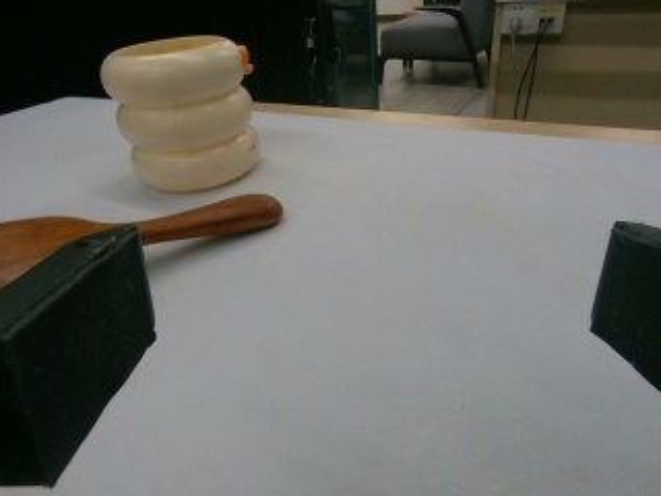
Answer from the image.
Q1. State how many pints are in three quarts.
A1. Six pints

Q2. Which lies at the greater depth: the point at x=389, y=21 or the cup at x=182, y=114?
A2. Given the point at x=389, y=21 and the cup at x=182, y=114, the farther one from the lens is the point at x=389, y=21.

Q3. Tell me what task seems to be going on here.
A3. A gripper with open, empty jaws seems to be positioned to handle objects on a table, though the exact task isn't clear.

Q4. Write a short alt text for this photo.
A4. A cream ringed container and a wooden utensil sit on a white tabletop between two dark gripper jaws.

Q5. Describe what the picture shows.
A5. The picture shows a white-covered table holding a cream container with three rounded tiers and a wooden utensil, with dark gripper jaws in the foreground and a grey chair in the background.

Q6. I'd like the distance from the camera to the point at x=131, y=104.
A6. Along the camera's viewing axis, the point at x=131, y=104 is 31.5 cm out.

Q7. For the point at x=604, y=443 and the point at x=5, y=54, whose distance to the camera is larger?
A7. In this photo, of the point at x=604, y=443 and the point at x=5, y=54, the more distant one is the point at x=5, y=54.

